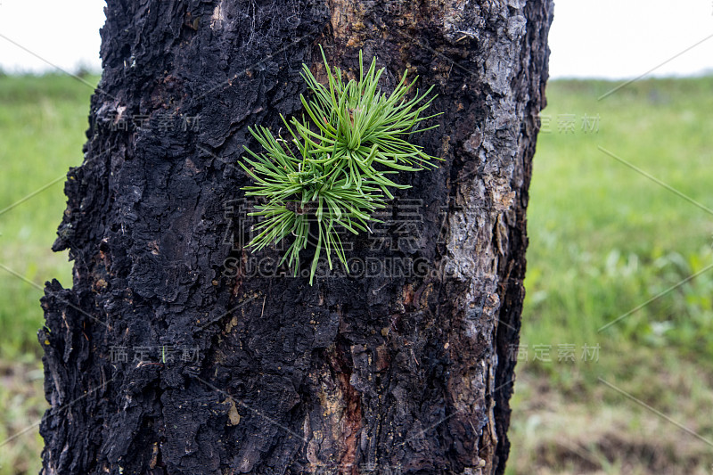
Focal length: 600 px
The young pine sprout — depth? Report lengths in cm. The camera is 31.3 cm from the young pine sprout.
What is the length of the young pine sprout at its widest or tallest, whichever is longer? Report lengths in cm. Around 12.0 cm, longest side.
